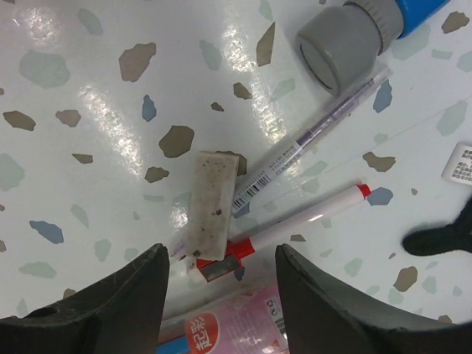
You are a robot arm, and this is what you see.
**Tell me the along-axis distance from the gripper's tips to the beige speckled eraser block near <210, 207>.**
approx. 2.4 centimeters

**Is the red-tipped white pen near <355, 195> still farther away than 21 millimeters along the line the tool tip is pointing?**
yes

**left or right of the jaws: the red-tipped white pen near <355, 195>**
right

